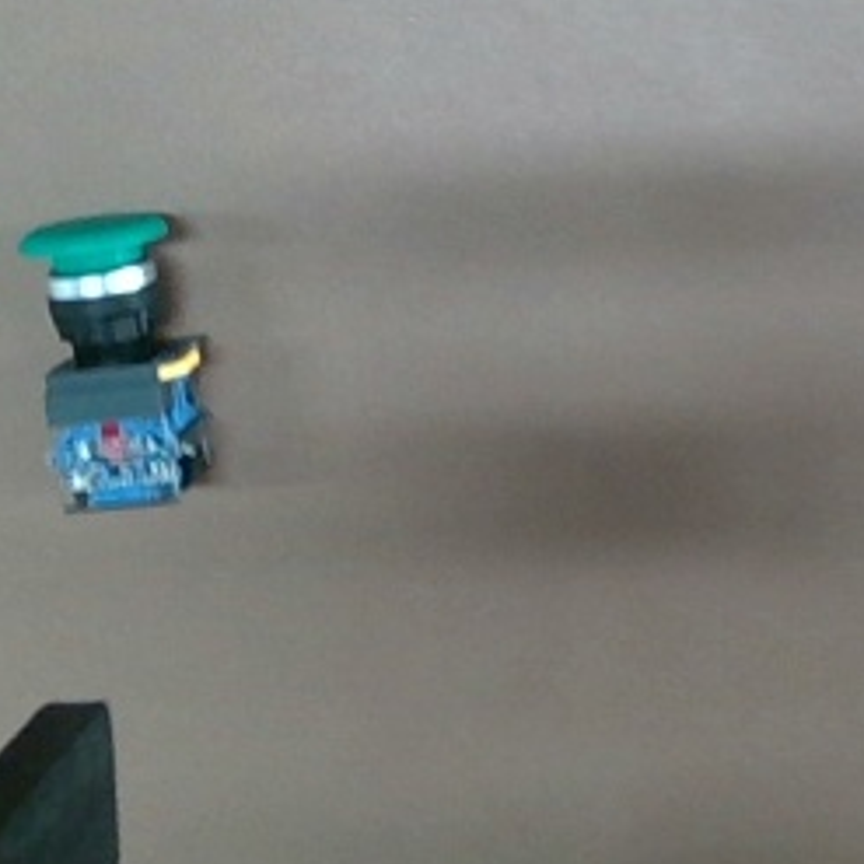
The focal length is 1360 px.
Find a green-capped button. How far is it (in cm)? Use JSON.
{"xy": [110, 239], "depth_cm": 35.7}
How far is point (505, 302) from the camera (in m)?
0.387
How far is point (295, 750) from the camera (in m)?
0.408
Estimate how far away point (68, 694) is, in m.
0.407
